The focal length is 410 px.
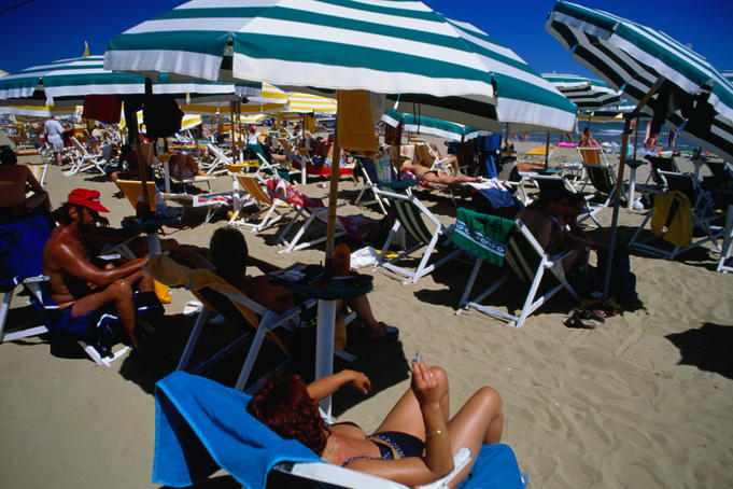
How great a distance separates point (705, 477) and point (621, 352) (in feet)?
3.99

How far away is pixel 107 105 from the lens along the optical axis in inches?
166

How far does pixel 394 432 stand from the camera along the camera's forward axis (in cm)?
177

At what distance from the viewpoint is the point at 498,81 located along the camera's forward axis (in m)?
2.06

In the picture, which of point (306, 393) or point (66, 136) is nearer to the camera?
point (306, 393)

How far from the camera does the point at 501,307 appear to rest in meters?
4.11

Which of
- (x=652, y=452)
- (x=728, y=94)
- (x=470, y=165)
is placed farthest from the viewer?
(x=470, y=165)

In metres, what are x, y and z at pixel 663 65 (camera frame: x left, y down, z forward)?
(-2.01, -1.21, 2.80)

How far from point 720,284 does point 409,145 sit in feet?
30.4

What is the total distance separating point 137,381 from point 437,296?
9.21 ft

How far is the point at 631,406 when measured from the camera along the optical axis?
2660 mm

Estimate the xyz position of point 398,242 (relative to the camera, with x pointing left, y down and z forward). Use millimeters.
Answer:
(-448, -22, 5742)

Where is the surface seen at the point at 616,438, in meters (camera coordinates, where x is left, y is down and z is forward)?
(-1.44, 1.12, 2.39)

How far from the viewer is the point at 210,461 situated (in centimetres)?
148

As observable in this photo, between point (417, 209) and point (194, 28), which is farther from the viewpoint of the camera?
point (417, 209)

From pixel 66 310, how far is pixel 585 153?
979cm

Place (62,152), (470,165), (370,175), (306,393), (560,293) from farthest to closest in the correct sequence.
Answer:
1. (62,152)
2. (470,165)
3. (370,175)
4. (560,293)
5. (306,393)

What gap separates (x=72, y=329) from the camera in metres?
2.95

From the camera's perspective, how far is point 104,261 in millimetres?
3840

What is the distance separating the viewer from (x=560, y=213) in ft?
13.0

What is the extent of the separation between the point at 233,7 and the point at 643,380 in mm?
3479

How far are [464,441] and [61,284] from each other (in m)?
3.00

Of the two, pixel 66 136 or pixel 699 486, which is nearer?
pixel 699 486
